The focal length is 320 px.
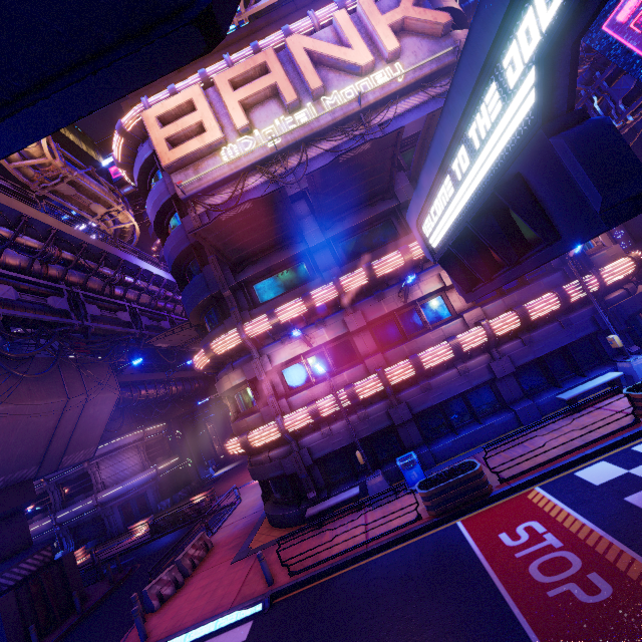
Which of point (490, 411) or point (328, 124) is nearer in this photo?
point (490, 411)

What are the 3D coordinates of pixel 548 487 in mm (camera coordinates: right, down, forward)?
(6785, 4958, 9586)

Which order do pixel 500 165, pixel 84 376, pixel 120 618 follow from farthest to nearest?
pixel 84 376 > pixel 120 618 > pixel 500 165

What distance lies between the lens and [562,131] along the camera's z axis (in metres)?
2.01

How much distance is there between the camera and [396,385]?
14.3 metres

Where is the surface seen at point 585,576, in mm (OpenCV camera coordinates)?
(5265, 5086, 6395)

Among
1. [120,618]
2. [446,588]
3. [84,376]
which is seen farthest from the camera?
[84,376]

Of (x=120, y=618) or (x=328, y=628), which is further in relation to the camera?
(x=120, y=618)

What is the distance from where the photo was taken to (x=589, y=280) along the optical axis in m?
13.8

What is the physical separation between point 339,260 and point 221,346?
7.24 meters

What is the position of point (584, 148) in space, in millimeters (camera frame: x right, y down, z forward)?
(1561, -1020, 1902)

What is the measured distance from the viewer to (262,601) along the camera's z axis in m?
10.2

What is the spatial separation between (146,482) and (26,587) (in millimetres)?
20350

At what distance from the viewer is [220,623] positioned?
1020 cm

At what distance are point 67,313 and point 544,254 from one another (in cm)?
2245

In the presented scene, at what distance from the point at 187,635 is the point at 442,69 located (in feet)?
83.1

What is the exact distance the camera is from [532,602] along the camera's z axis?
20.9 ft

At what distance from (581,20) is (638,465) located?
11.5 metres

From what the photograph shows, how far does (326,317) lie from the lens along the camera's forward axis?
15680mm

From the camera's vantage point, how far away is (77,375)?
67.9 ft

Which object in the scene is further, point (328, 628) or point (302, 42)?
point (302, 42)

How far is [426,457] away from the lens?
14180 millimetres

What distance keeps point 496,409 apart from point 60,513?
42266 millimetres
